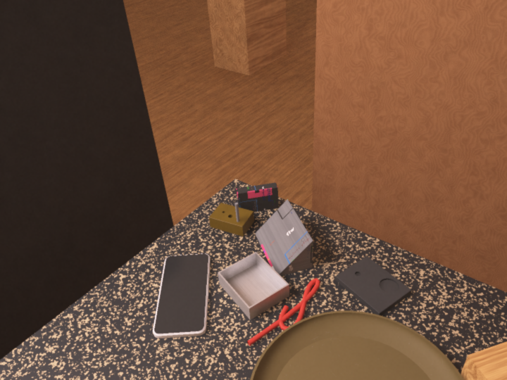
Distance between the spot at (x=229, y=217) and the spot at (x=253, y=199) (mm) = 52
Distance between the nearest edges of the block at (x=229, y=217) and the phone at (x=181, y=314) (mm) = 63
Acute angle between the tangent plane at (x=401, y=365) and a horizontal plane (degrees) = 0
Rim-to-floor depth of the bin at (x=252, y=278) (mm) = 22
